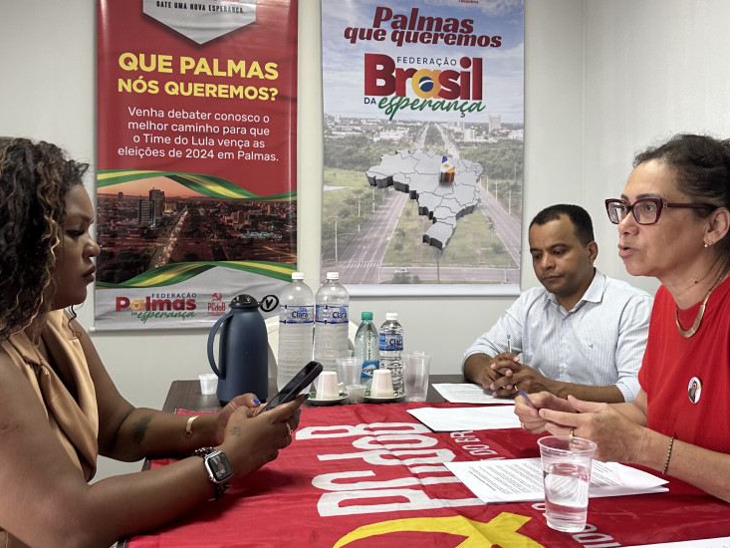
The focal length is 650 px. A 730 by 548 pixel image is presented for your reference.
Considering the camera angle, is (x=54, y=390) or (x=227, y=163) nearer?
(x=54, y=390)

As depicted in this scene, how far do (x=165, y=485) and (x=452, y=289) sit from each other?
2.52 meters

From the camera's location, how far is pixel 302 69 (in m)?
3.27

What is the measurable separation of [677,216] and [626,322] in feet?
3.40

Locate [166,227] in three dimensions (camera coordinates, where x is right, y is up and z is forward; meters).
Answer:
(-0.96, 0.22, 3.17)

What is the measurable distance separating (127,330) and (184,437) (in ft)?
6.15

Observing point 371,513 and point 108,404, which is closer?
point 371,513

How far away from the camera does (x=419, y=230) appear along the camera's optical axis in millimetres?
3393

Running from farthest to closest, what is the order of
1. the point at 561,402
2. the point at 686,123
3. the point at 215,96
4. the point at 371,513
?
1. the point at 215,96
2. the point at 686,123
3. the point at 561,402
4. the point at 371,513

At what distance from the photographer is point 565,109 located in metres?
3.52

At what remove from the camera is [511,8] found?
3422 millimetres

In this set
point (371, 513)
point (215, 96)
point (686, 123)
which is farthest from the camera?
point (215, 96)

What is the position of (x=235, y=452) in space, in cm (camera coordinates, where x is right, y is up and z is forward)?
(-23, -32, 118)

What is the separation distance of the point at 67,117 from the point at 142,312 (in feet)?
3.21

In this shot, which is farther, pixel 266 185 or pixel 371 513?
pixel 266 185

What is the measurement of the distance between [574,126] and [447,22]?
0.88 m

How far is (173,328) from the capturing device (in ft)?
10.5

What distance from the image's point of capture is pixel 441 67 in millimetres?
3374

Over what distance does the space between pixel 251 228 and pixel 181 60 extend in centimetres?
86

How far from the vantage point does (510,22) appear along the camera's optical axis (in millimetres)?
3426

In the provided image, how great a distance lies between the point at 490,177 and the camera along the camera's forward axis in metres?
3.45

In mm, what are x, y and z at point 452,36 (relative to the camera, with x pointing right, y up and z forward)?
(458, 1239, 3390)

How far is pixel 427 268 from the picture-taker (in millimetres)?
3409
